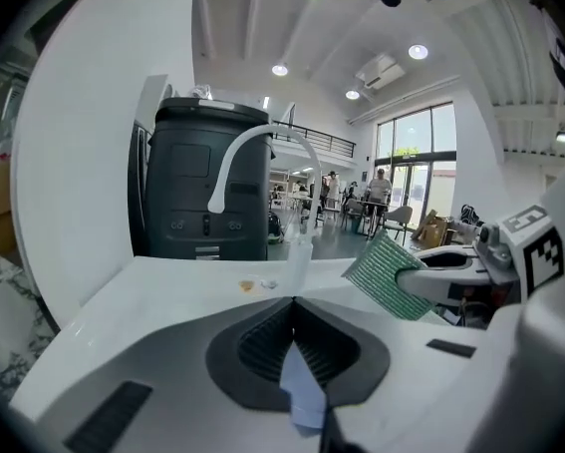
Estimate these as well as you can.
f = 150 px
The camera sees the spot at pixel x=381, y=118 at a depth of 404.0 centimetres.
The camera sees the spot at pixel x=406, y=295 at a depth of 13.8 centimetres.
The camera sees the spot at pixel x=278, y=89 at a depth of 417.8 centimetres.
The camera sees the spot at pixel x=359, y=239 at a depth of 265.8 centimetres.
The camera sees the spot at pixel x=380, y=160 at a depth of 463.3 centimetres.
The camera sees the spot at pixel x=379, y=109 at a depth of 374.5 centimetres.
